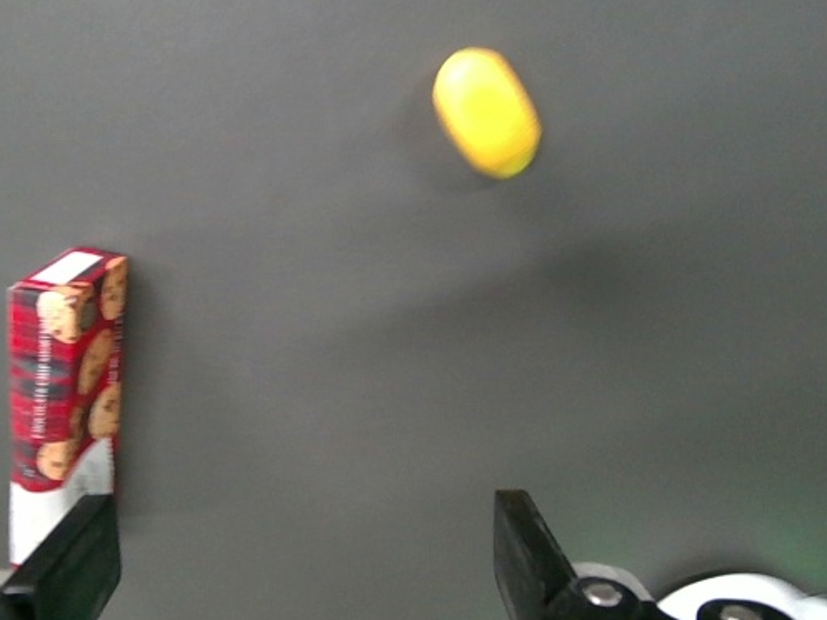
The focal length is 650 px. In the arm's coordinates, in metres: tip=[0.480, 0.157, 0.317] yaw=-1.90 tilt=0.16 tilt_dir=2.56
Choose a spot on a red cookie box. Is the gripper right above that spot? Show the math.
Red cookie box: at (65, 380)
Going straight down, the gripper lands at: (345, 221)
Error right in the picture ≈ -0.182 m
Error up in the picture ≈ -0.089 m
Picture right, in the arm's axes = (cos(yaw), sin(yaw)) = (cos(-1.90), sin(-1.90)) = (-0.323, -0.946)
Picture up, in the arm's axes = (-sin(yaw), cos(yaw)) = (0.946, -0.323)
Move = error right × picture right + error up × picture up = -0.182 × (-0.323, -0.946) + (-0.089) × (0.946, -0.323) = (-0.025, 0.201) m
Goal = tip + move = (0.480, 0.157) + (-0.025, 0.201) = (0.455, 0.358) m
Length of the move = √((-0.025)² + 0.201²) = 0.203 m
Lined up (within 0.02 m)? 0.203 ≥ 0.02, so no
